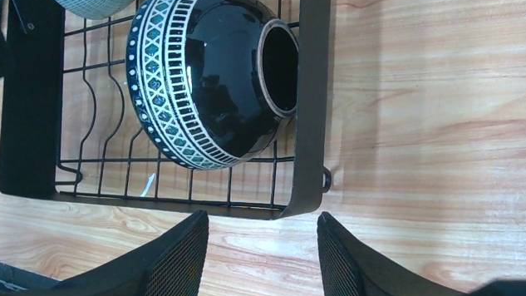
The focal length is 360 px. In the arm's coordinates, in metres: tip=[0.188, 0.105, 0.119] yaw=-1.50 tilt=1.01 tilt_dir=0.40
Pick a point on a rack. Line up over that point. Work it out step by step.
Rack: pixel (80, 156)
Spot straight below the gripper: (341, 209)
Error right in the picture ≈ -0.281 m
Error up in the picture ≈ 0.049 m
Picture right, in the arm's axes = (cos(yaw), sin(yaw)) = (cos(-1.50), sin(-1.50)) = (0.071, -0.997)
Picture up, in the arm's axes = (-sin(yaw), cos(yaw)) = (0.997, 0.071)
Move = error right × picture right + error up × picture up = -0.281 × (0.071, -0.997) + 0.049 × (0.997, 0.071) = (0.029, 0.284) m
New position = tip + move = (0.188, 0.105) + (0.029, 0.284) = (0.217, 0.389) m
Length of the move = √(0.029² + 0.284²) = 0.285 m
Lined up already (within 0.02 m)? 0.285 ≥ 0.02, so no
